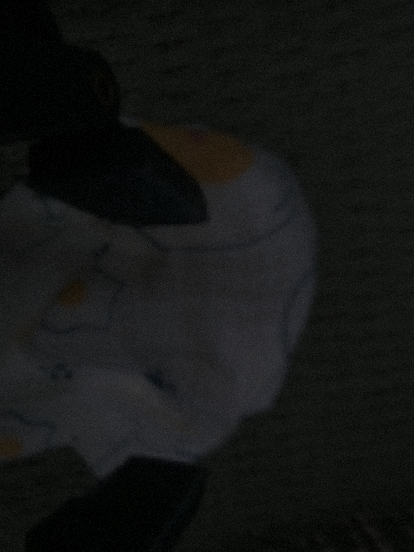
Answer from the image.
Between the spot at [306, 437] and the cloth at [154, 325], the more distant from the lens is the spot at [306, 437].
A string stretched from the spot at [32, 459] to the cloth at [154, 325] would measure 96mm.
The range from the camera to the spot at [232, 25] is 173mm.
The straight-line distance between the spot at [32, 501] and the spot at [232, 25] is 235mm.
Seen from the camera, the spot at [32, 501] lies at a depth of 167mm.
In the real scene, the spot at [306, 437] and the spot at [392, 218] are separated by 114mm, point to point.
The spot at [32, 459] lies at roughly 166mm from the camera.
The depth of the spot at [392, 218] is 182mm.
